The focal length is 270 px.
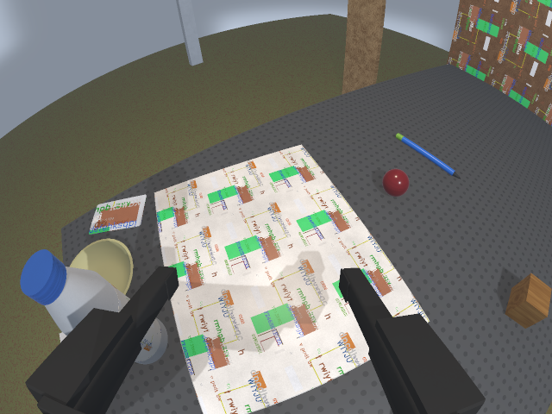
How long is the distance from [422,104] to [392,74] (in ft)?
7.93

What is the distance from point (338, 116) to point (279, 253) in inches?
11.63

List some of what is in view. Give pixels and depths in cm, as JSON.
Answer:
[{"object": "card", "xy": [118, 215], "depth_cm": 31.6}, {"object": "box", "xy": [268, 279], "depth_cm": 22.2}, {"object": "pen", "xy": [427, 155], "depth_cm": 34.8}, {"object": "cube", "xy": [529, 301], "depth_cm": 16.6}, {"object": "bottle", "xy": [80, 297], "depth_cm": 12.2}, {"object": "ball", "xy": [395, 182], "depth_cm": 28.6}]

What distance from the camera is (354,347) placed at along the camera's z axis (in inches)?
7.08

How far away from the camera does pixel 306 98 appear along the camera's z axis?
201.0 cm

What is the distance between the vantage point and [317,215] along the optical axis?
0.865 feet

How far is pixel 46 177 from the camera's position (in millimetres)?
1663

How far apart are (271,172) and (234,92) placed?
6.947 feet

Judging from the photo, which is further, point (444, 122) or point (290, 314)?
point (444, 122)

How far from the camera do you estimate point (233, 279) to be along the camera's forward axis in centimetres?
22.4

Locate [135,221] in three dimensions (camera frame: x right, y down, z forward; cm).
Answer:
(-17.8, 1.8, 30.7)

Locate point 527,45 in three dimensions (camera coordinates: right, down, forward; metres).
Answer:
(0.690, -0.444, 0.396)

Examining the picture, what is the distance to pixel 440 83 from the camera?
1.775ft

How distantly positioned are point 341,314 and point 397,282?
0.191 ft

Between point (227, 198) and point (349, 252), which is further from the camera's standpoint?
point (227, 198)

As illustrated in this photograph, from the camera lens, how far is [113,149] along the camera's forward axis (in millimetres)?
1771

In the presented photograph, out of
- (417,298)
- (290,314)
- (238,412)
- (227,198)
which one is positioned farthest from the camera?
(227,198)

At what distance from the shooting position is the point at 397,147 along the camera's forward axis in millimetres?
372
